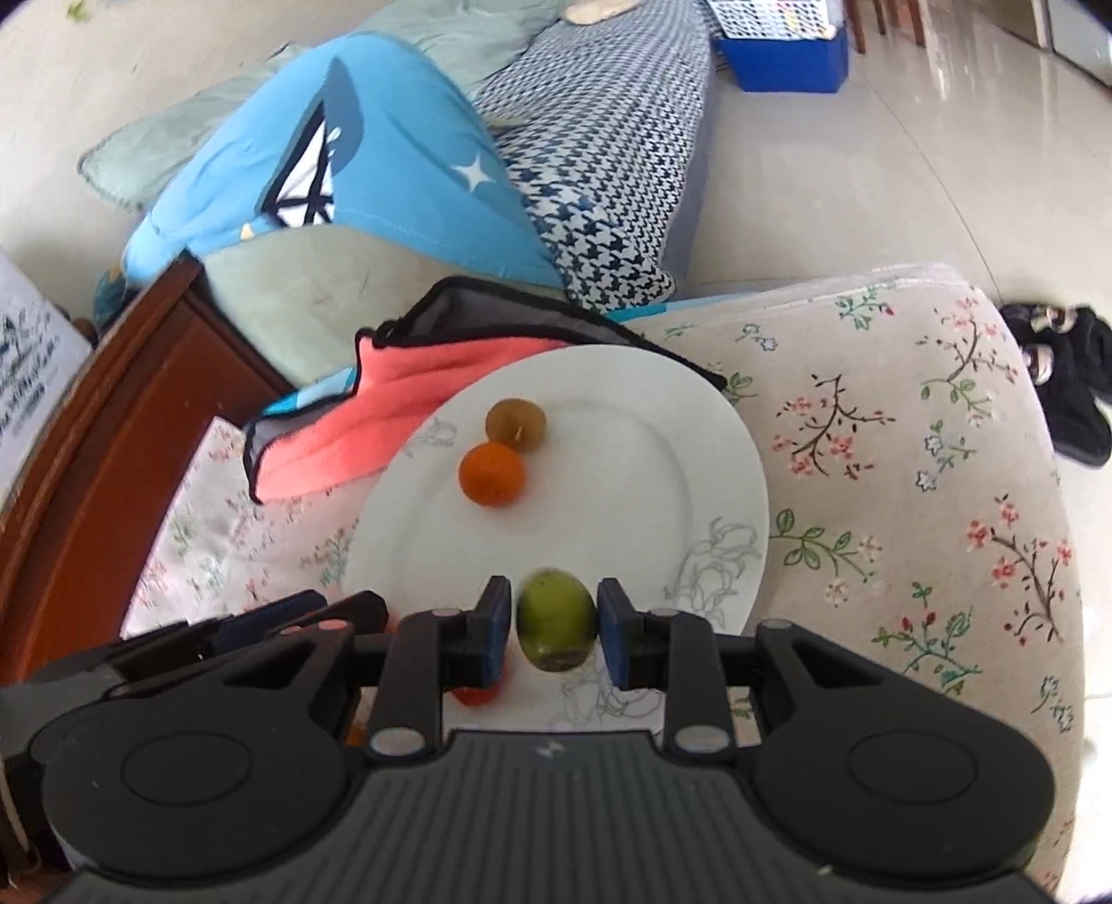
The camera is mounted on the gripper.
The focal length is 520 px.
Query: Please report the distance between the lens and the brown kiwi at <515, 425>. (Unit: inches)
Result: approximately 9.4 in
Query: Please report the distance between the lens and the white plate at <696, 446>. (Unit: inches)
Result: approximately 8.1 in
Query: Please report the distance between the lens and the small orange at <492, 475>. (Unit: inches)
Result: approximately 8.9 in
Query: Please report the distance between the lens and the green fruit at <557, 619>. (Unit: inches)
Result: approximately 5.1 in
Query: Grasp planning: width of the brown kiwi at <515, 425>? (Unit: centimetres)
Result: approximately 3.0 cm
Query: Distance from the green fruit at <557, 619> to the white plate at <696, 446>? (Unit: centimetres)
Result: approximately 10.6 cm
